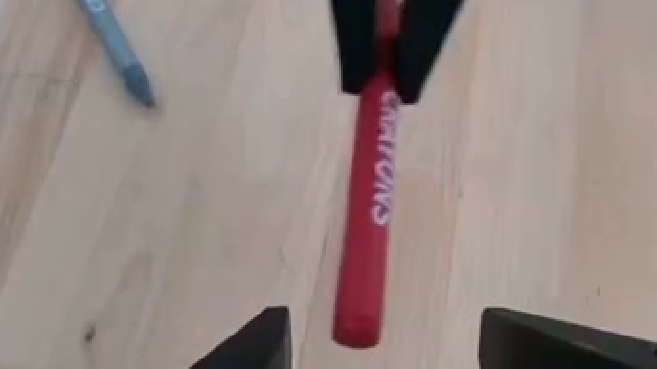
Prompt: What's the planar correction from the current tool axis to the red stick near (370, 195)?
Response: 0.1 in left, 1.0 in up

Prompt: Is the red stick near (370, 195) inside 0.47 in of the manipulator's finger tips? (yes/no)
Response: No

